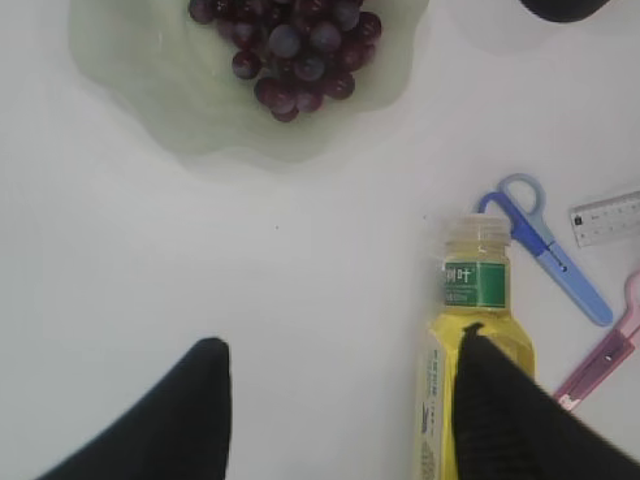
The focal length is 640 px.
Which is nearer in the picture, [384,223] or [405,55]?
[405,55]

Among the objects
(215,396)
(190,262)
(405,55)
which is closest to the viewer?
(215,396)

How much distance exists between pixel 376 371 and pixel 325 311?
0.172 feet

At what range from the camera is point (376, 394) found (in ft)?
1.420

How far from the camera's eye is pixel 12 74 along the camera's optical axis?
1.404 ft

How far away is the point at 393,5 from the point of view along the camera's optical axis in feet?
1.327

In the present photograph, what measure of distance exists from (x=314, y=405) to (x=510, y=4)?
12.49 inches

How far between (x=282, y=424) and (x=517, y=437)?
35.6 centimetres

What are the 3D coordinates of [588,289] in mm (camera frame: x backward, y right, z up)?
(-447, 187, -34)

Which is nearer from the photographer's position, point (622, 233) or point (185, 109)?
point (185, 109)

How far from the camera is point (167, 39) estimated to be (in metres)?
0.427

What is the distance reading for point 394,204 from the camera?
44.3cm

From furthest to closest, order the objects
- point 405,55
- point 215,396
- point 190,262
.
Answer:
point 190,262, point 405,55, point 215,396

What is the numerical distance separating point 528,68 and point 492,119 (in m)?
0.048

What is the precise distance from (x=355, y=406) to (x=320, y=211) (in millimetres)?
133

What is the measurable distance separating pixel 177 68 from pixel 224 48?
34 millimetres

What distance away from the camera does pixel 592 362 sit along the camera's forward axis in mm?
447

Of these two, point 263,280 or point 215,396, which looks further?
point 263,280

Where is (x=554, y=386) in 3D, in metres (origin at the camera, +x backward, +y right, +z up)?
(-0.446, 0.162, -0.101)

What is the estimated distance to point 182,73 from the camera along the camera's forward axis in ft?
1.398

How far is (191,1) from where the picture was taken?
1.370 feet

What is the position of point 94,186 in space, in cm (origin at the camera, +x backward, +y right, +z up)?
(-42.8, -14.9, 3.6)

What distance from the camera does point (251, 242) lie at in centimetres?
43.3
